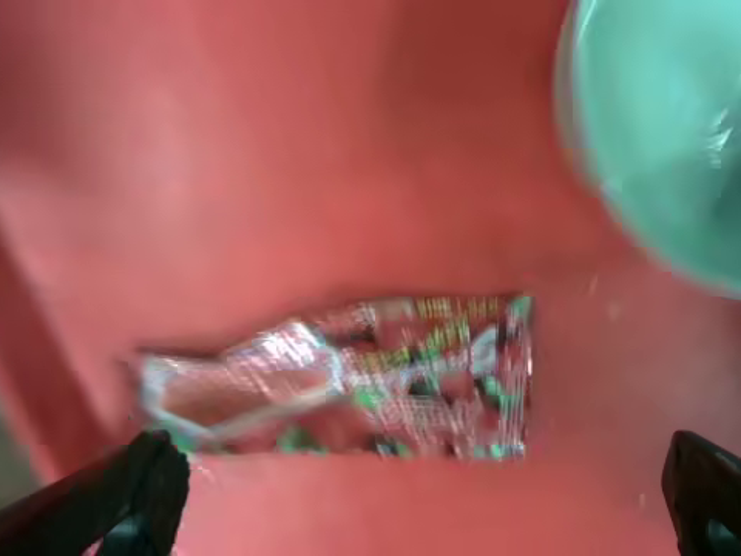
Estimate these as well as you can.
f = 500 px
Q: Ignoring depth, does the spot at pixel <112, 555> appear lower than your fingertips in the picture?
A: Yes.
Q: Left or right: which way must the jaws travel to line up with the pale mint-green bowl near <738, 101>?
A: Right, I think.
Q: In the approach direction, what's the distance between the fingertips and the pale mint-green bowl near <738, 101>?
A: 10.4 centimeters ahead.
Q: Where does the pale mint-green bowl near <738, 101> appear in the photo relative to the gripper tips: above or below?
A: In the photo, the pale mint-green bowl near <738, 101> is above the gripper tips.
